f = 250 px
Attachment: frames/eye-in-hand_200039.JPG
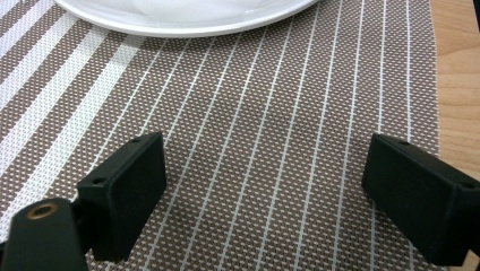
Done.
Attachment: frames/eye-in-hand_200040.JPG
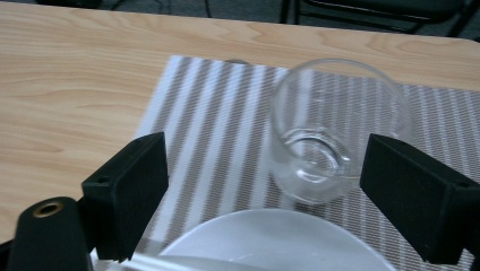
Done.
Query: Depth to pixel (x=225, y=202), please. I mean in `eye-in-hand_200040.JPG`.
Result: 7.6 inches
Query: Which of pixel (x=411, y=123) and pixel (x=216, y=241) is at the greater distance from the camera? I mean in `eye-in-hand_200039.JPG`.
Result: Pixel (x=411, y=123)
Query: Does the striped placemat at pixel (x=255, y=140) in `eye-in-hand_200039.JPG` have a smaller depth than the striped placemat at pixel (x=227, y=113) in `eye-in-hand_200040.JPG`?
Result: Yes
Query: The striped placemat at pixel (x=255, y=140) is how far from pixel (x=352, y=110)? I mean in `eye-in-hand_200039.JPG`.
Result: 1.8 inches
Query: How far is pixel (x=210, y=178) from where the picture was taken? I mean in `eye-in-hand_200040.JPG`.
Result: 8.0 inches
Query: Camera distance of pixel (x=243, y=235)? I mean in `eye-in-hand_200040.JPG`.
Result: 6.6 inches
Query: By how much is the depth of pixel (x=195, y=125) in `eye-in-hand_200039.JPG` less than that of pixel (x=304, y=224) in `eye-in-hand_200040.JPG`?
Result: 1.8 inches
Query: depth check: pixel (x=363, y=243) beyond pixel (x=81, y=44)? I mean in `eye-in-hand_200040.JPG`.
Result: No
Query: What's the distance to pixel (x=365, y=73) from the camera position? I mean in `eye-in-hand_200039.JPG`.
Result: 4.7 inches
